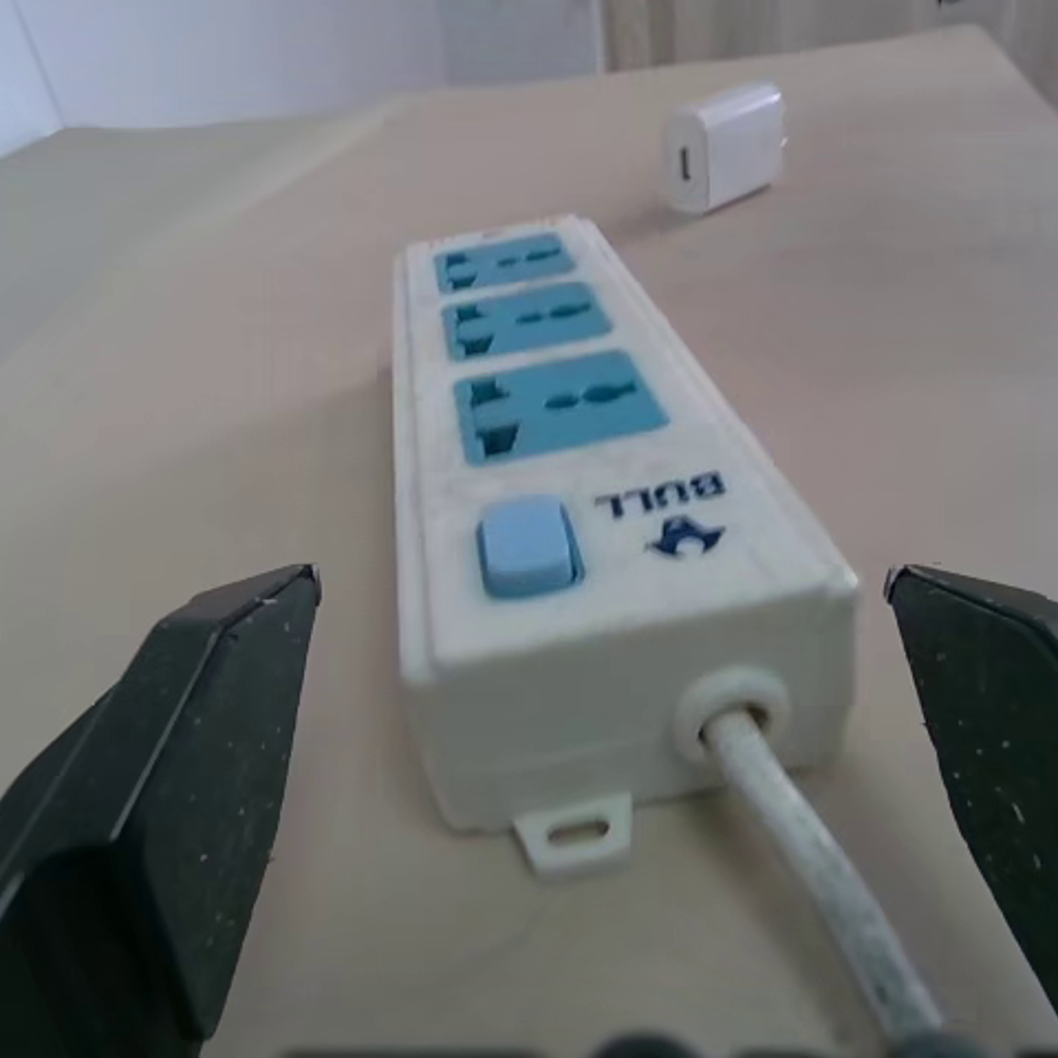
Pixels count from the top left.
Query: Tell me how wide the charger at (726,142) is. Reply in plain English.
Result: roughly 46 mm
